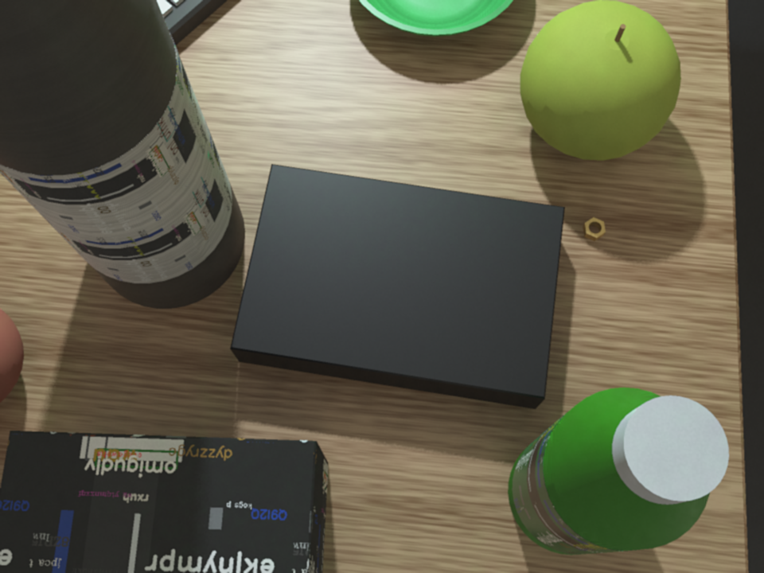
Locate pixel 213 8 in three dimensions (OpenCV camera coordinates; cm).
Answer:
(-9.2, -15.3, 47.0)

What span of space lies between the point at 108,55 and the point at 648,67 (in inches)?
9.67

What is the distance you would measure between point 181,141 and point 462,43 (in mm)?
214

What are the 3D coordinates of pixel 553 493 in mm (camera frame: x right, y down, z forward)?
(59, 71, 294)

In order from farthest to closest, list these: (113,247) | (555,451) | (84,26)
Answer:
(113,247) > (555,451) > (84,26)

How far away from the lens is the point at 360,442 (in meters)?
0.400

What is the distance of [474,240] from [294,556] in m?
0.168

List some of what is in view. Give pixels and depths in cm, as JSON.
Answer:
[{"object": "box", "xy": [402, 286], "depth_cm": 39.5}]

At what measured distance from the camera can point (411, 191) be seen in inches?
16.16

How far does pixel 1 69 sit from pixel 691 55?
0.364m

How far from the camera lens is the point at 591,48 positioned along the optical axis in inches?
15.23

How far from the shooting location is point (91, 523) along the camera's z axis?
318mm

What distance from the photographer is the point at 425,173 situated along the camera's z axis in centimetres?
44.3

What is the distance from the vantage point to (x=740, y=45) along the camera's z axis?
1189mm

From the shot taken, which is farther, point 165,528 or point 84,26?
point 165,528

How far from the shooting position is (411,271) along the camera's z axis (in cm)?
39.8

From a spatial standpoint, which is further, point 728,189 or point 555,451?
point 728,189

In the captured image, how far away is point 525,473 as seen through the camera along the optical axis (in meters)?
0.344
